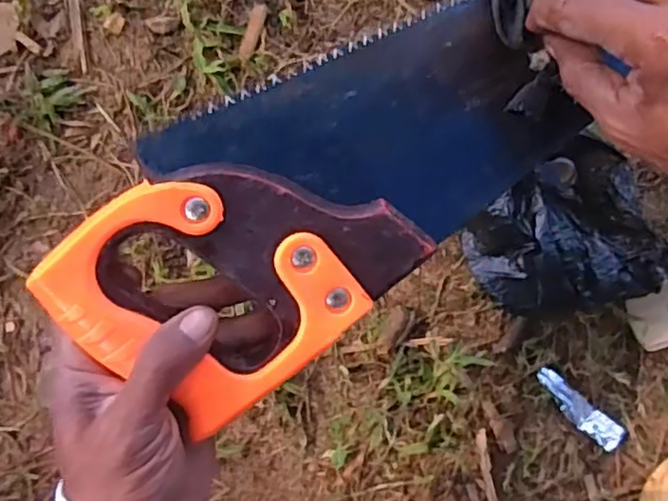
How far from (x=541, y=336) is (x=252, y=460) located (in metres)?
0.260

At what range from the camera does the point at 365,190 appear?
308 mm

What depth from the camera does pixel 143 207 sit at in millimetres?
289

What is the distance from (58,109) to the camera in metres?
0.551

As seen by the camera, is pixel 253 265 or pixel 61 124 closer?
pixel 253 265

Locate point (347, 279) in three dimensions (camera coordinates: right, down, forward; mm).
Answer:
(7, 12, 304)

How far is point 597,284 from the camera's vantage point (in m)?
0.467

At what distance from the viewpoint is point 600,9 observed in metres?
0.234

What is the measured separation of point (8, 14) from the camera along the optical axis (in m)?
0.553

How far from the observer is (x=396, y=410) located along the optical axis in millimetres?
535

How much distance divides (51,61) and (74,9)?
0.049m

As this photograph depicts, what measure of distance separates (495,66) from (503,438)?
335 mm

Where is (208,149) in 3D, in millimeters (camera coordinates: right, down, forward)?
(-57, -48, 296)

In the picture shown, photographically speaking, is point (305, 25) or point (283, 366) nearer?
point (283, 366)

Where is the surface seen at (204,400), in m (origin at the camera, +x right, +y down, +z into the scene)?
(-0.059, 0.068, 0.308)

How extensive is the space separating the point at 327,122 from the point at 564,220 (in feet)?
0.858

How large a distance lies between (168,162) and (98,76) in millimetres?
308

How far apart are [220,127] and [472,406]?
340mm

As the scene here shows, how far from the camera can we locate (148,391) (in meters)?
0.279

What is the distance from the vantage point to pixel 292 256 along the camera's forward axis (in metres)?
0.299
